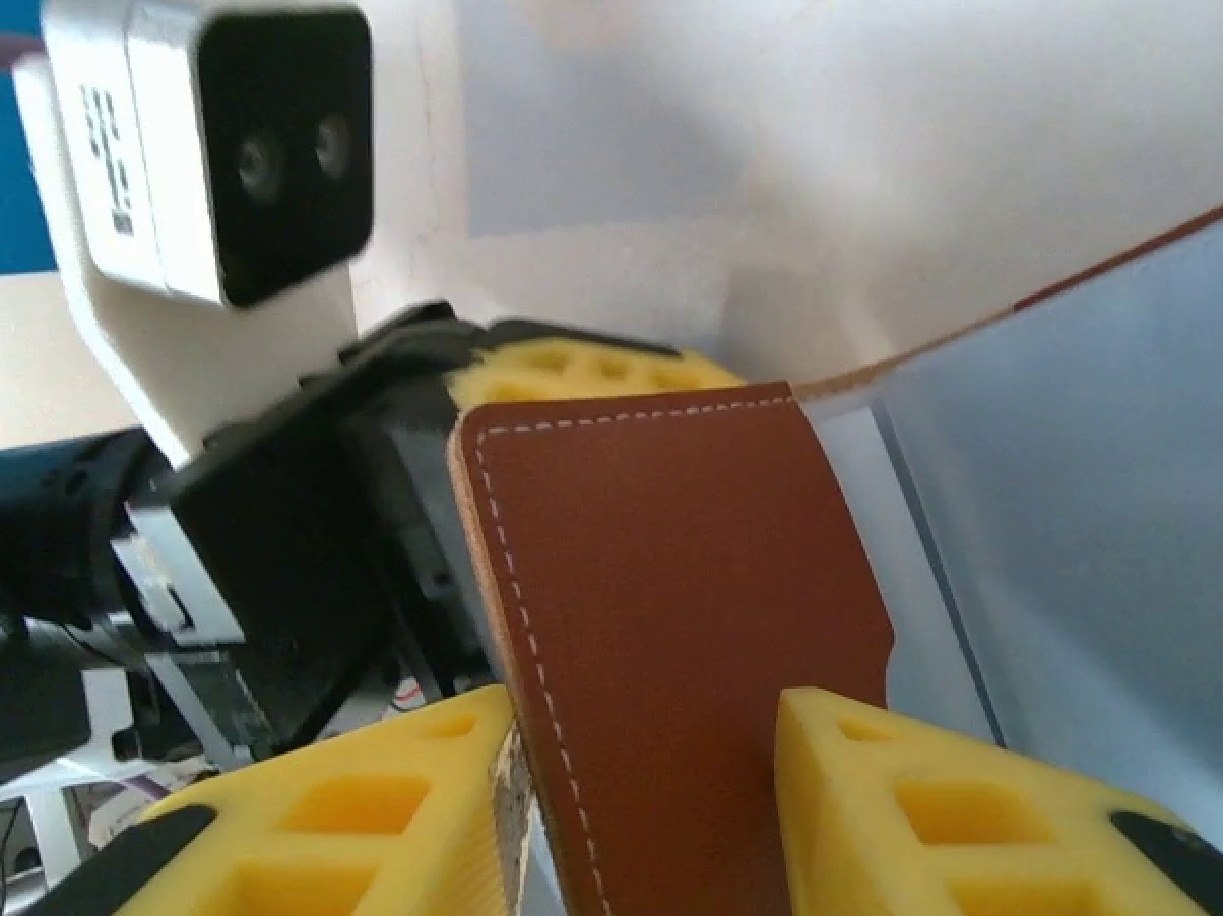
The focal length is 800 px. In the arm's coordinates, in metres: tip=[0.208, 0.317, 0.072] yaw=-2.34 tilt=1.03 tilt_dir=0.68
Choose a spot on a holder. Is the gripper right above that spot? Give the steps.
Holder: at (651, 539)
Where the gripper would land: (711, 700)
Gap right in the image ≈ -0.012 m
Gap up in the image ≈ 0.016 m
Image right, in the arm's axes = (cos(yaw), sin(yaw)) = (cos(-2.34), sin(-2.34)) = (-0.696, -0.718)
Image up, in the arm's axes = (-sin(yaw), cos(yaw)) = (0.718, -0.696)
Move = gap right × image right + gap up × image up = -0.012 × (-0.696, -0.718) + 0.016 × (0.718, -0.696) = (0.020, -0.003) m
New position = tip + move = (0.208, 0.317) + (0.020, -0.003) = (0.228, 0.314) m
Distance to move = √(0.020² + (-0.003)²) = 0.02022 m
Lined up (within 0.02 m)? 0.02022 ≥ 0.02, so no
